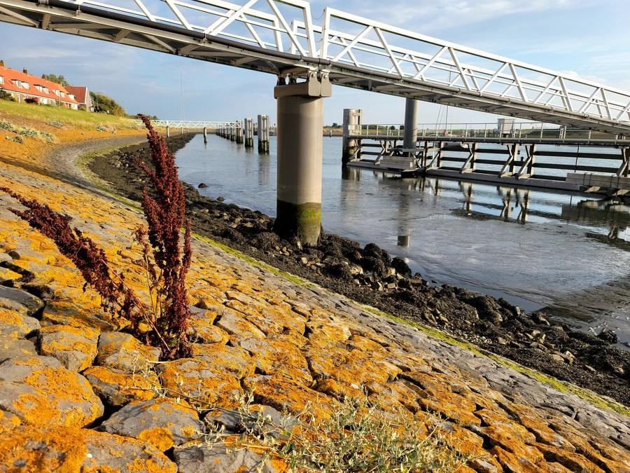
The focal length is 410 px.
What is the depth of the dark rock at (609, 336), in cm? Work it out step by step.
Edges: (599, 332), (618, 342)
Physical span ≈ 37.5 cm
Apparent span = sqrt((618 - 599)^2 + (342 - 332)^2) = 21 px
Distance = focal length * physical span / apparent span = 410 * 37.5 / 21 = 732.1 cm
